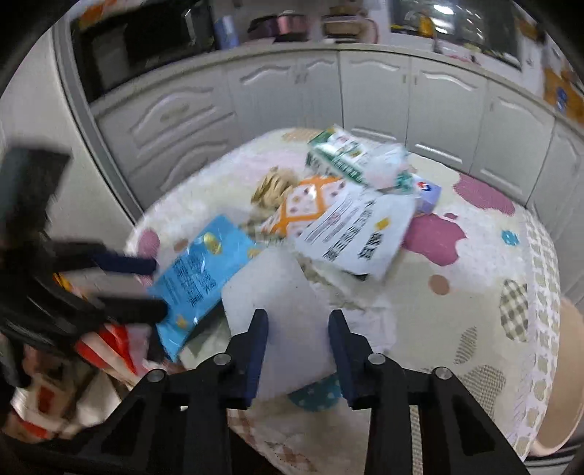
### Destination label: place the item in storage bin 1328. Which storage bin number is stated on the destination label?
Bin 1328

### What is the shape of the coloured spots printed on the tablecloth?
Round

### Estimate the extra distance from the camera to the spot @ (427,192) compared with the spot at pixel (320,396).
85 millimeters

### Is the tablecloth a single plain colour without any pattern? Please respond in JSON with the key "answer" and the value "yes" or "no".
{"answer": "no"}

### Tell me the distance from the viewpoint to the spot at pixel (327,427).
113 millimeters

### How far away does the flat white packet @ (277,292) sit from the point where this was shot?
116 millimeters

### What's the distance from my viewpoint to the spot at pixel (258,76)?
682 millimeters

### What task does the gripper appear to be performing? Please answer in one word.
Grasping

